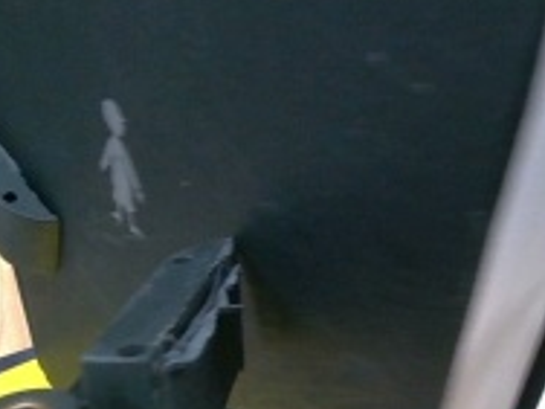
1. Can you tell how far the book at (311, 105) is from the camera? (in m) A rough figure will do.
That's 0.09 m.
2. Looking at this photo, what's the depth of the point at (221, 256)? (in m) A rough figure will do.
Roughly 0.09 m from the viewpoint.
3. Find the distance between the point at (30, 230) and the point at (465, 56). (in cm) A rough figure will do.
Approximately 12 cm.
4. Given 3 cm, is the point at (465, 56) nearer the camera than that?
no
